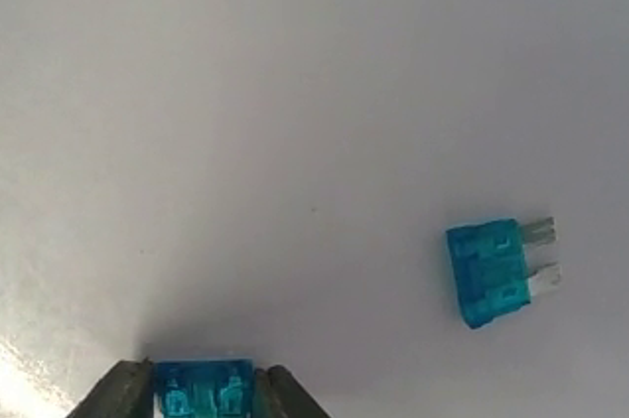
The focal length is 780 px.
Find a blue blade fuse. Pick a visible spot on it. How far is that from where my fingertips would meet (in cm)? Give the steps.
Where the fingertips would meet: pixel (185, 378), depth ≈ 14.9 cm
Blue blade fuse: pixel (495, 280), depth ≈ 14.0 cm
Forward = object depth − fingertip depth = 14.0 − 14.9 = -0.9 cm
Right of the fingertips ≈ 5.7 cm
Down from the fingertips ≈ -1.9 cm
Straight-line distance = √(forward² + right² + down²) = √((-0.9)² + 5.7² + (-1.9)²) = 6.1 cm
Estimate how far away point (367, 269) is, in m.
0.14
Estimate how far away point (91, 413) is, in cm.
11.1
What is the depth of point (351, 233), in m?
0.14
